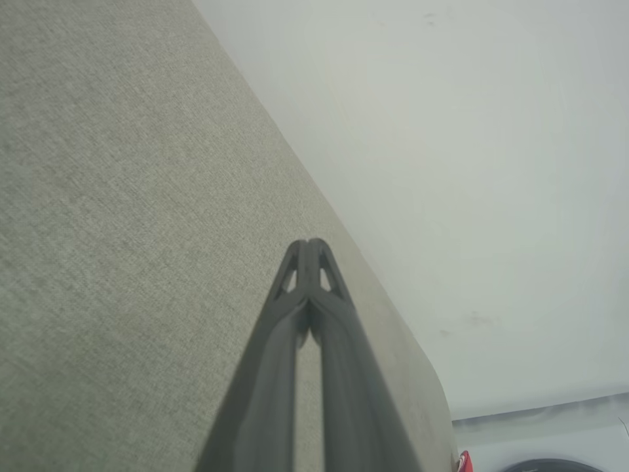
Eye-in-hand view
> Guess how far the pale wall at [528, 164] is from the lens. (in centimetres) Round it.
60 cm
> Where along the depth axis is the spot at pixel [4, 152], counting from the camera (centimetres)? Round it.
14 cm
> Say whether the spot at pixel [579, 118] sits closer to the lens than the spot at pixel [33, 195] does.
no
